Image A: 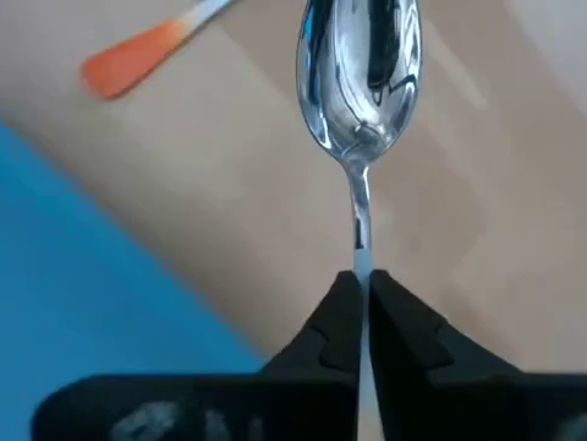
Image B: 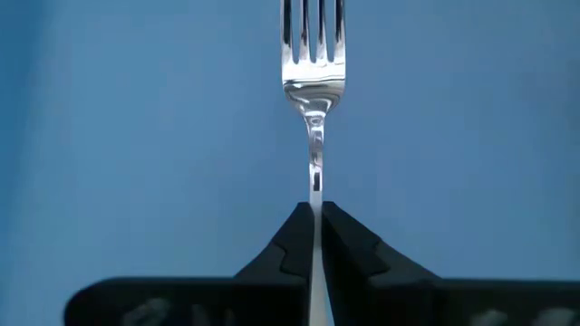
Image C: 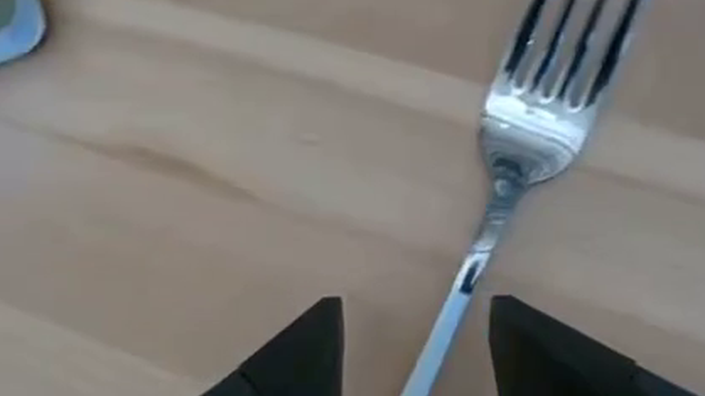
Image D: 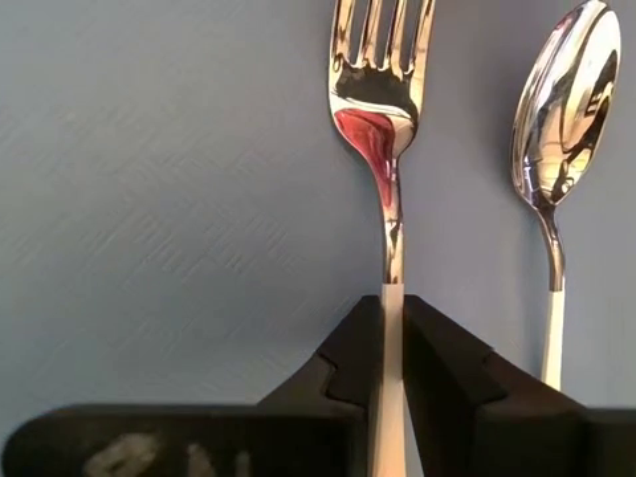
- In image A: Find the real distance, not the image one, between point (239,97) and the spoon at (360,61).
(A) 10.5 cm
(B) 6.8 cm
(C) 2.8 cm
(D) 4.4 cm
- (A)
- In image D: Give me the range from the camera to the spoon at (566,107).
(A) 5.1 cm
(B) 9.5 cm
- (B)
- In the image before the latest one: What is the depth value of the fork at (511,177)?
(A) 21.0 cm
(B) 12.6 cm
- (B)
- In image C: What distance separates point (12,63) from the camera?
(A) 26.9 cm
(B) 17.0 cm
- (B)
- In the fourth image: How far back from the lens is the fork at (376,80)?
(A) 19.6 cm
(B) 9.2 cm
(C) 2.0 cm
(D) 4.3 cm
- (B)
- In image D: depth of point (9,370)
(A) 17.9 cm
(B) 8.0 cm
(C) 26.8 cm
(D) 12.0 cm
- (B)
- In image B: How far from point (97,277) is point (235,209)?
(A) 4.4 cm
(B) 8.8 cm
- (B)
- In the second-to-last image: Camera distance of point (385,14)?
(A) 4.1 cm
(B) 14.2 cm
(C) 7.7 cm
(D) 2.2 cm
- (B)
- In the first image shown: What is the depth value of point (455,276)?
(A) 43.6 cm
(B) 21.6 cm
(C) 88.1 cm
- (B)
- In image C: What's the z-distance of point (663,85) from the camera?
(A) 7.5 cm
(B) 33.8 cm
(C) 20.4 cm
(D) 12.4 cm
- (D)
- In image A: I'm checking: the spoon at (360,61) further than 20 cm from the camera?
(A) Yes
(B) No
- (B)
